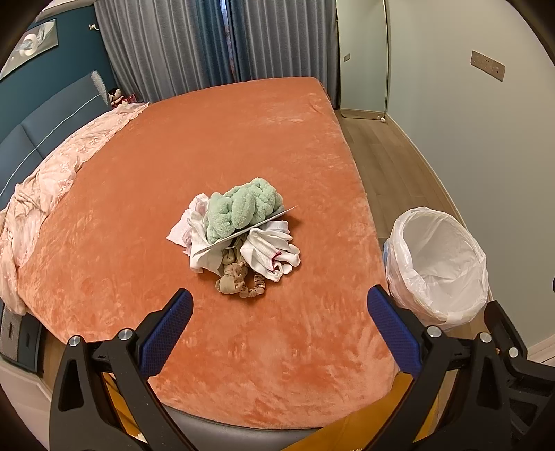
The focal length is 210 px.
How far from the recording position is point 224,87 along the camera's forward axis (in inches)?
49.57

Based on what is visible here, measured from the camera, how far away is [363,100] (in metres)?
1.745

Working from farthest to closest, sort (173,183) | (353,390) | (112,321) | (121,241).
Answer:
(173,183), (121,241), (112,321), (353,390)

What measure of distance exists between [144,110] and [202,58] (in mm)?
754

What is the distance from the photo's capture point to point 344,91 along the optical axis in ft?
5.546

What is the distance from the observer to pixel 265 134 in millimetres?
709

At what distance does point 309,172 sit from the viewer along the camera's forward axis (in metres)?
0.546

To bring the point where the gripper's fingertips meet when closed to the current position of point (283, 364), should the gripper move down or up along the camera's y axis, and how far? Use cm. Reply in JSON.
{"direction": "down", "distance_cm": 17.7}

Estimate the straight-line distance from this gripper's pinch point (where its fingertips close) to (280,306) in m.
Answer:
0.229

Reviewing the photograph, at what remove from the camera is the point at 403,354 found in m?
0.066

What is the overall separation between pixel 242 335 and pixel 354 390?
0.202 meters

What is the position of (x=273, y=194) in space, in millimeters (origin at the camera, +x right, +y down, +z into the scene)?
(-8, -58, 394)

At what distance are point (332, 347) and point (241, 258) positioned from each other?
0.212 m

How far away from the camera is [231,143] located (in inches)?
27.29

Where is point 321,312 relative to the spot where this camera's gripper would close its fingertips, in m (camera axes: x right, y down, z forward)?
(0.071, 0.107, 0.192)

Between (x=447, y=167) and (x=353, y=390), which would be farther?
(x=447, y=167)

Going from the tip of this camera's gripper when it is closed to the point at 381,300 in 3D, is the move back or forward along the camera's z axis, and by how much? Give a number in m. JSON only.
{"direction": "back", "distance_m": 0.037}

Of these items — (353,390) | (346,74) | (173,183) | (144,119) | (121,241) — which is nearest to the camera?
(353,390)

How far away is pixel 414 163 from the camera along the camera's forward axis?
1.319 metres

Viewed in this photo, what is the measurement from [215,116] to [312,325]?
0.958 meters

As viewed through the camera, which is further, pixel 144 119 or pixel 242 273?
pixel 144 119

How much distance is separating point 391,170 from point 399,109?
0.753 meters

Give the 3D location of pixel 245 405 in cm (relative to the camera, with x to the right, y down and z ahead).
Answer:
(-5.0, 27.1, 23.4)

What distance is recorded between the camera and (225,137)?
72.7cm

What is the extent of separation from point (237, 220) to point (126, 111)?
1792 millimetres

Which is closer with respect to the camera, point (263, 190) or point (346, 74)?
point (263, 190)

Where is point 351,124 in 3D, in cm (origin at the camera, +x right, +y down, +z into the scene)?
(67.6, -93.4, 173.7)
